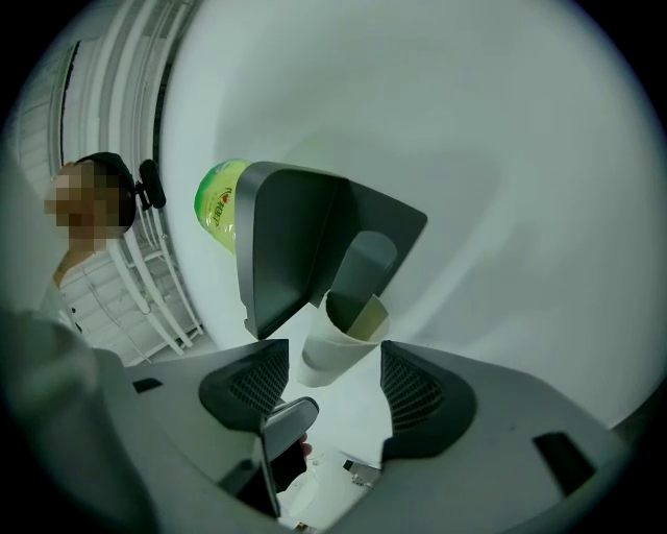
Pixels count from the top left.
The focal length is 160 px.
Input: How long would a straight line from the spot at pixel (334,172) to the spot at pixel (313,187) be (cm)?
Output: Roughly 4.4 centimeters in a straight line.
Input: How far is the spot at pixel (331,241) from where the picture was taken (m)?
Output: It's 0.166 meters away.
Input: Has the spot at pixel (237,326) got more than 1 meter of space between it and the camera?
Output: No
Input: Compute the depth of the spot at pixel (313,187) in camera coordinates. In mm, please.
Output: It's 108 millimeters away.
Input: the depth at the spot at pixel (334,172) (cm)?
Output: It's 13.6 centimeters away.
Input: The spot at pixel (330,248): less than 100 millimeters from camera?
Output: No
